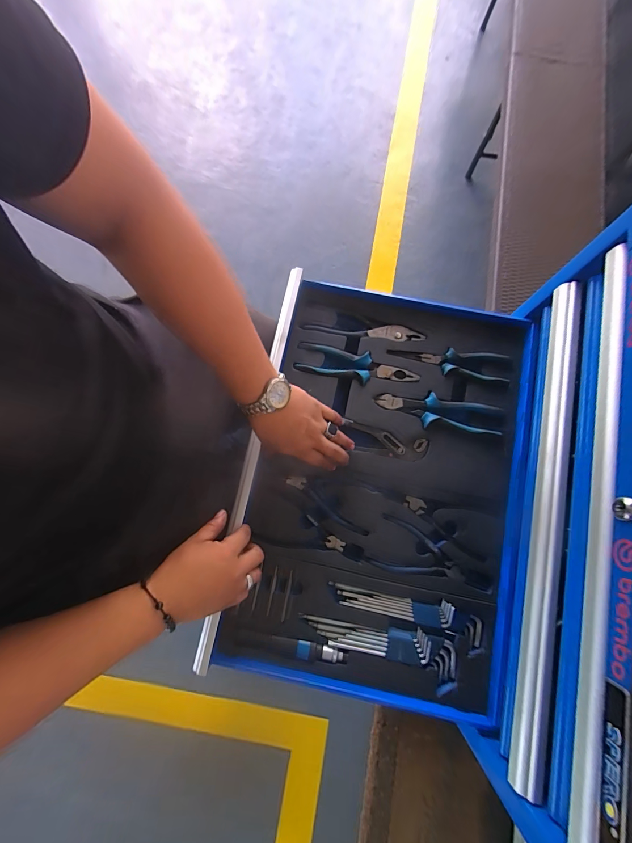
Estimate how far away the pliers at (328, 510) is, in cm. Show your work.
Edge pixels: (290, 477), (363, 536)
Physical size parallel to the image plane ≈ 14.5 cm
Apparent size = √((363 − 290)² + (536 − 477)²) = 94 px
Focal length ≈ 340 px
Distance from the camera = focal length × physical size ÷ apparent size = 340 × 14.5 ÷ 94 = 52.4 cm
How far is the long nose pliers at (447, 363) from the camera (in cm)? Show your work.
Edge pixels: (388, 353), (513, 368)
Physical size parallel to the image plane ≈ 20.4 cm
Apparent size = √((513 − 388)² + (368 − 353)²) = 126 px
Distance from the camera = focal length × physical size ÷ apparent size = 340 × 20.4 ÷ 126 = 55.0 cm
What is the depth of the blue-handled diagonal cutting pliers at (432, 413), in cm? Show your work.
Edge pixels: (374, 403), (505, 417)
Physical size parallel to the image plane ≈ 20.7 cm
Apparent size = √((505 − 374)² + (417 − 403)²) = 132 px
Distance from the camera = focal length × physical size ÷ apparent size = 340 × 20.7 ÷ 132 = 53.3 cm
